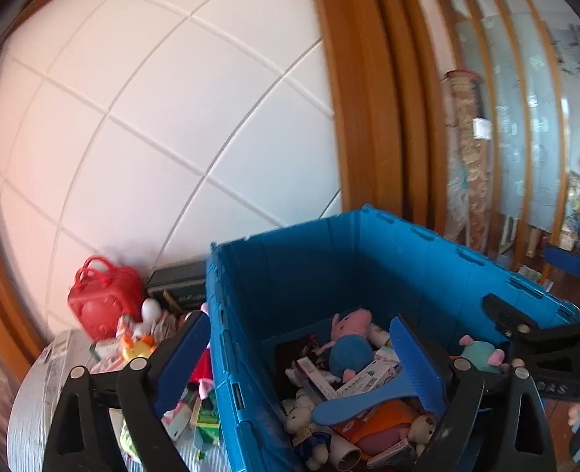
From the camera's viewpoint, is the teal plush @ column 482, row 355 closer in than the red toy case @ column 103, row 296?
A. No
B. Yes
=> B
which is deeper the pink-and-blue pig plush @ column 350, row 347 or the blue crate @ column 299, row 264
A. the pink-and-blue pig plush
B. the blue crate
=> B
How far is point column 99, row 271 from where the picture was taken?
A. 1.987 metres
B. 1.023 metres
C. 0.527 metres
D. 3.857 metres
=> C
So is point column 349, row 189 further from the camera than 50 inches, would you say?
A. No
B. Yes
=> A
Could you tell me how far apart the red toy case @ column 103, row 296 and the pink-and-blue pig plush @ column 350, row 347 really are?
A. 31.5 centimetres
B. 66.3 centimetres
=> B
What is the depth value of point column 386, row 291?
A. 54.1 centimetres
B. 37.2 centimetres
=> A
